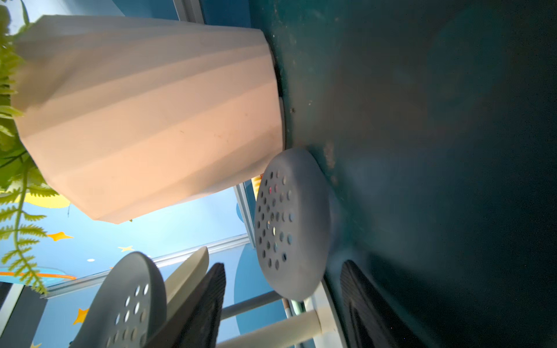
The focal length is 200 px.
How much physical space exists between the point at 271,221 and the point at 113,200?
0.464 ft

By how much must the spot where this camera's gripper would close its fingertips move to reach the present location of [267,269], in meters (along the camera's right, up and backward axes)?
(-0.012, -0.014, -0.034)

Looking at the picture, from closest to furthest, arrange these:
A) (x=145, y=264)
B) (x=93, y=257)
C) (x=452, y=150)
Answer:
(x=452, y=150) → (x=145, y=264) → (x=93, y=257)

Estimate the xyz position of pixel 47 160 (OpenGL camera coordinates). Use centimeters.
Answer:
(-16.0, 0.1, -13.4)

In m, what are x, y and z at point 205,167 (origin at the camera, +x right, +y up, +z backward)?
(-0.067, -0.004, -0.178)

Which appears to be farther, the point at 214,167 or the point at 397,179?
the point at 214,167

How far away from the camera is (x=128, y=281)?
0.14m

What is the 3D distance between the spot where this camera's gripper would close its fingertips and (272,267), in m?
0.03

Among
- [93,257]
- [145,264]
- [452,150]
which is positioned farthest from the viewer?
[93,257]

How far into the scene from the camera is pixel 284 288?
114mm

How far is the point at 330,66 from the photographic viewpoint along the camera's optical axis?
8.5cm

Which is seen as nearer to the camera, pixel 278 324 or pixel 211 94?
pixel 211 94

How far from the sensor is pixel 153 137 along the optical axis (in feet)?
0.50

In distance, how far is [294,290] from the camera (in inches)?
4.29

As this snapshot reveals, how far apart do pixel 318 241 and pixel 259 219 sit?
52 millimetres

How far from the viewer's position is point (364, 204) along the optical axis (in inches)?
3.08

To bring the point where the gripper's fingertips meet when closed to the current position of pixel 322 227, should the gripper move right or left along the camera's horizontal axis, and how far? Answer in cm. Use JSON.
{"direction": "right", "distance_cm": 1.9}

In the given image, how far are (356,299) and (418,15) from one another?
0.09 metres

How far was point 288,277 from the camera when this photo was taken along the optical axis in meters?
0.11

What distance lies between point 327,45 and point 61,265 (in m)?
1.02

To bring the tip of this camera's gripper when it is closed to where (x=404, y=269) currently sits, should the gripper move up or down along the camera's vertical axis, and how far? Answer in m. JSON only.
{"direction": "up", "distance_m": 0.019}

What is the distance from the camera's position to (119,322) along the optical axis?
0.423 ft

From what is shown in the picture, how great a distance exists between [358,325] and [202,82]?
0.17m

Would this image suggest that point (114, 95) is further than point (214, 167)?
No

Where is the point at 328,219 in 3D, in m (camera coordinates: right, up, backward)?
(0.028, -0.030, -0.110)

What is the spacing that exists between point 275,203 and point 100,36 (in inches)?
6.46

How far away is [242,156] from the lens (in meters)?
0.19
